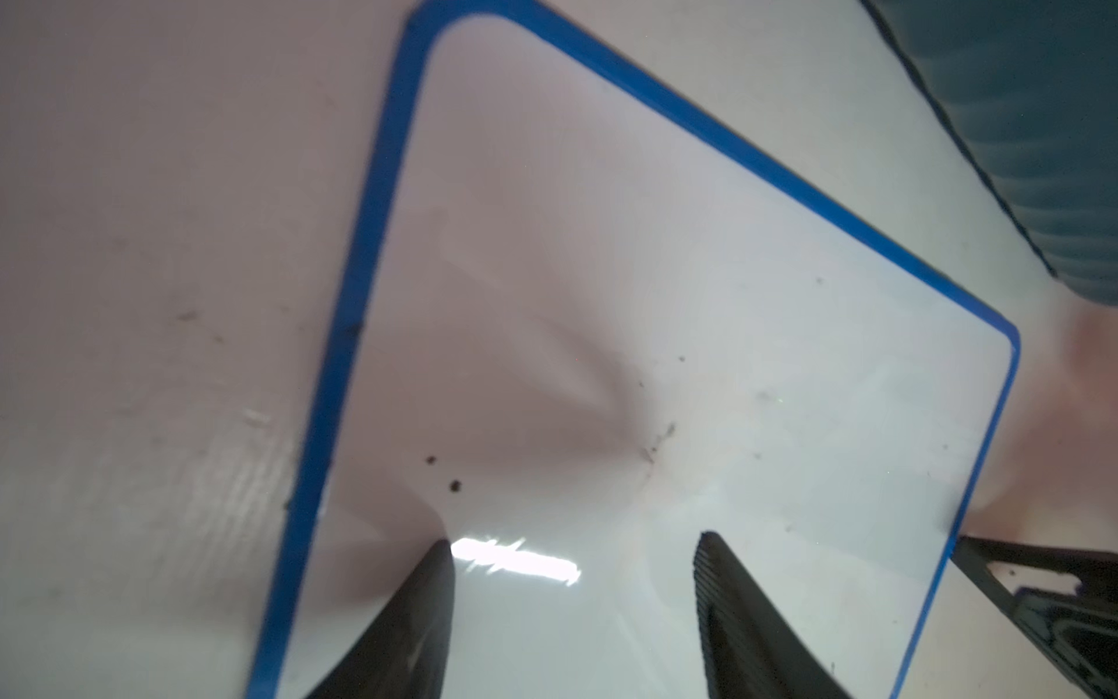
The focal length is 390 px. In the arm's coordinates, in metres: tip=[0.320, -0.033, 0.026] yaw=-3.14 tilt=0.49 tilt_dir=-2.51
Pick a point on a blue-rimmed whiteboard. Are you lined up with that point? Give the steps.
Blue-rimmed whiteboard: pixel (646, 345)
Going straight down, the gripper lands at: (536, 526)
Gap right in the picture ≈ 0.033 m
Gap up in the picture ≈ 0.046 m
Picture right, in the arm's axes = (cos(yaw), sin(yaw)) = (cos(-3.14), sin(-3.14)) = (-1.000, -0.002)
Picture up, in the arm's axes = (-sin(yaw), cos(yaw)) = (0.002, -1.000)
Move = gap right × picture right + gap up × picture up = 0.033 × (-1.000, -0.002) + 0.046 × (0.002, -1.000) = (-0.033, -0.046) m
New position = tip + move = (0.320, -0.033) + (-0.033, -0.046) = (0.287, -0.079) m
Length of the move = √((-0.033)² + (-0.046)²) = 0.057 m
Lined up (within 0.02 m)? 0.057 ≥ 0.02, so no
